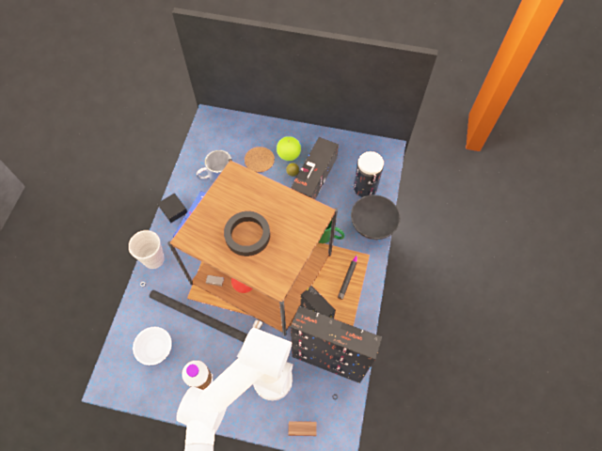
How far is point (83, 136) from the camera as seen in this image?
98.21 inches

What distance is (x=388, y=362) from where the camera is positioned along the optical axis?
2.00m

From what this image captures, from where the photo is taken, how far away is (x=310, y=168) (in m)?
1.53

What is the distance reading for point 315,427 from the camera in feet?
4.06

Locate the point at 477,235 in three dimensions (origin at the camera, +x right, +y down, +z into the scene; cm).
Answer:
(79.2, 4.4, 225.6)

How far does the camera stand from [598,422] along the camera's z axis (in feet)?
6.24

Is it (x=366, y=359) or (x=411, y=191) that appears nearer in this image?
(x=366, y=359)

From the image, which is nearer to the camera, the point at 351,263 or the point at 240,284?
the point at 240,284

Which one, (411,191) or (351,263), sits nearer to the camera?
(351,263)

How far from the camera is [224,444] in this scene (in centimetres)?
186.2

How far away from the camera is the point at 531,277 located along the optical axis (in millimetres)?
2166

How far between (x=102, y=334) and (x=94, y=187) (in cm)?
71.9

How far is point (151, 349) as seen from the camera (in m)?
1.35

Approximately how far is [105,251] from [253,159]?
0.98m

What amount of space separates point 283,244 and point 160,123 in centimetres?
160.4

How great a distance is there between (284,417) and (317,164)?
0.73 metres

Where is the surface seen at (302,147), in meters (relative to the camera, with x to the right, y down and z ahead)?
(0.005, -0.258, 1.653)
